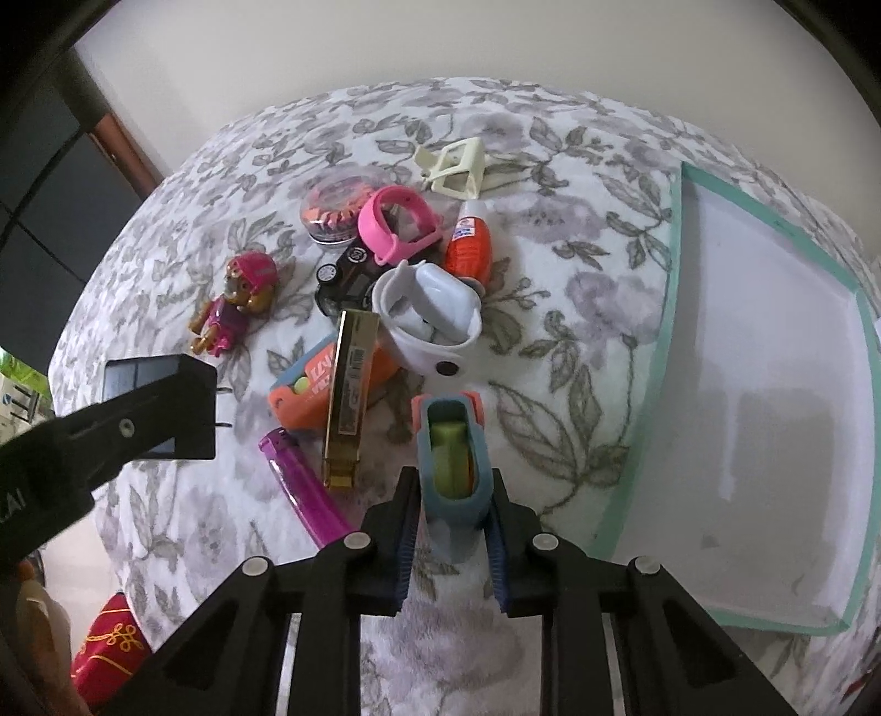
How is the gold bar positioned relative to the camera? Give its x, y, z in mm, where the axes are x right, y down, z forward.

[-39, -2, 136]

